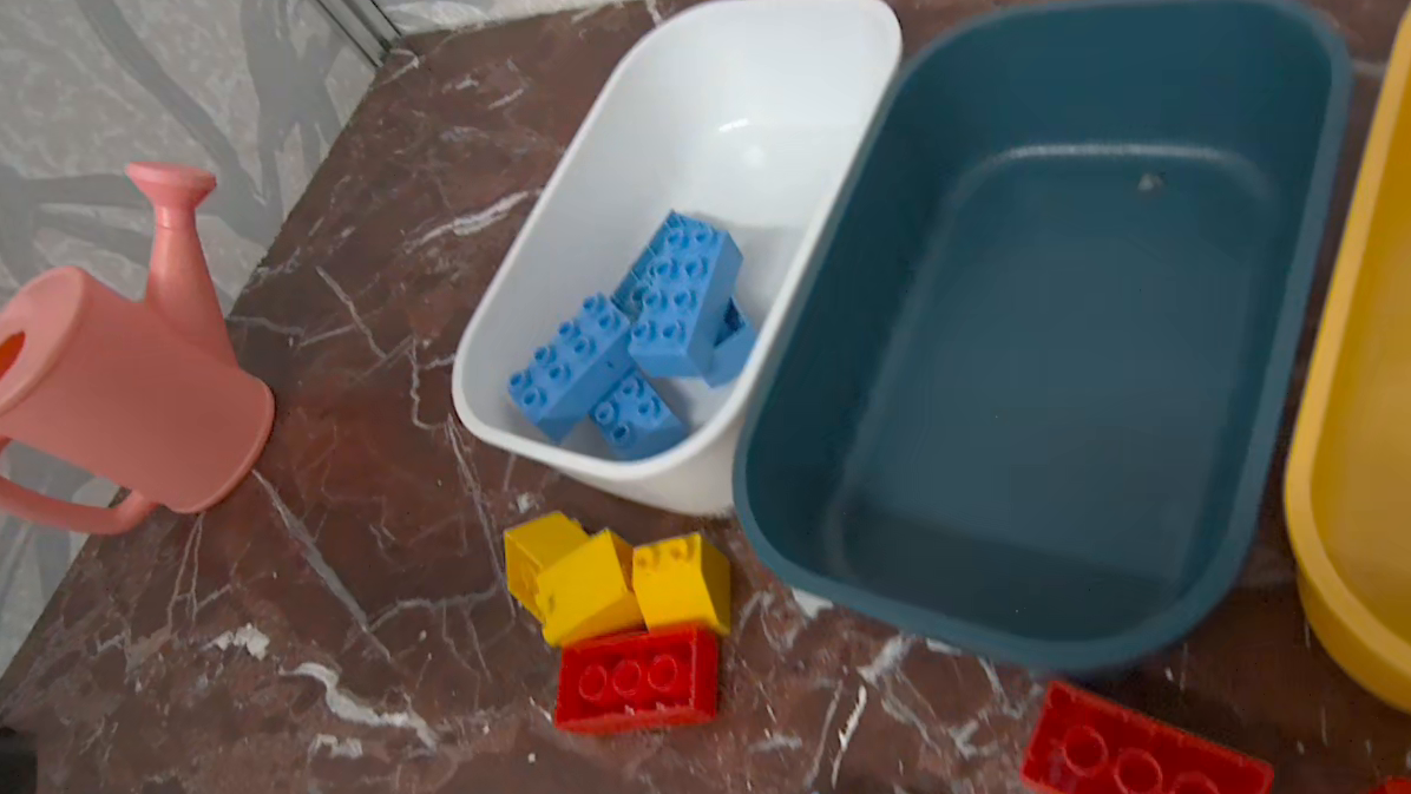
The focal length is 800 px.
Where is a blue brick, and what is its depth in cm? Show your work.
Position in the image: (581, 361)
Endpoints: (527, 418), (625, 317)
Size in the image = sqrt((625 - 527)^2 + (418 - 317)^2) = 141 px
Actual size ≈ 6.2 cm
Depth = focal length * actual size / size in the image = 800 * 6.2 / 141 = 35.2 cm
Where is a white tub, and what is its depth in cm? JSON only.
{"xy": [730, 116], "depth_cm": 45.1}
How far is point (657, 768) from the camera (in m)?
0.323
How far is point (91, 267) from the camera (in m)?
0.598
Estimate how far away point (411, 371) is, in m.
0.490
